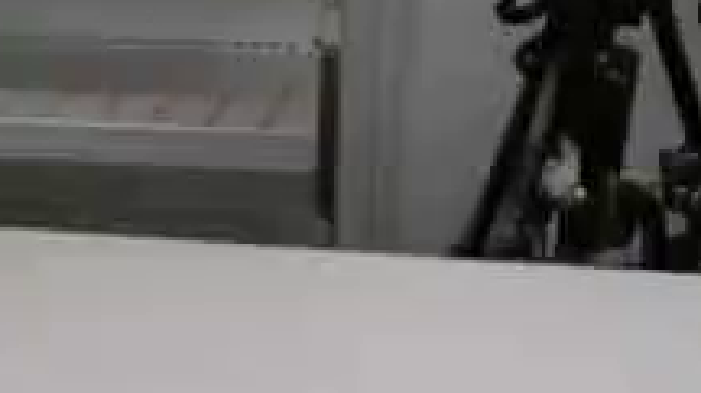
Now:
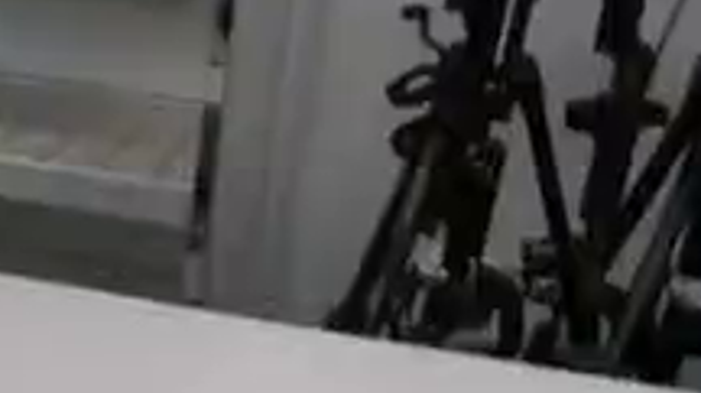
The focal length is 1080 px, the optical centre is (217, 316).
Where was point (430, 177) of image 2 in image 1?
[557, 93]
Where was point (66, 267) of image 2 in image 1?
[180, 231]
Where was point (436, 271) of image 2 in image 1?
[570, 191]
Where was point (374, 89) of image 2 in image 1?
[480, 12]
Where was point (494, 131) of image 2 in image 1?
[621, 37]
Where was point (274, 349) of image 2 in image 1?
[445, 284]
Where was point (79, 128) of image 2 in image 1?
[182, 86]
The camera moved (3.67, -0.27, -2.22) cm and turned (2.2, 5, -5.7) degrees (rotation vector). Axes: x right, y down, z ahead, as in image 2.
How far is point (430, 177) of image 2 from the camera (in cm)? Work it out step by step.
In image 1: (557, 93)
Lens distortion: small
Corrected for the turn = (557, 93) rotated by (-2.2, -5, 5.7) degrees = (472, 170)
Shift in x = 472 - 430 = 42 px
Pixels from centre = 472 - 217 = 255 px
Depth = (focal length * move right - pixels from centre * move ahead) / shift = (1080 * 3.67 - 255 * (-2.22)) / 42 = (3963.6 - (-566.1)) / 42 = 4529.7 / 42 = 107.8 cm
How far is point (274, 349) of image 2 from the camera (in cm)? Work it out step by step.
In image 1: (445, 284)
Lens distortion: small
Corrected for the turn = (445, 284) rotated by (-2.2, -5, 5.7) degrees = (348, 343)
Shift in x = 348 - 274 = 74 px
Pixels from centre = 348 - 217 = 131 px
Depth = (focal length * move right - pixels from centre * move ahead) / shift = (1080 * 3.67 - 131 * (-2.22)) / 74 = (3963.6 - (-290.82)) / 74 = 4254.42 / 74 = 57.5 cm
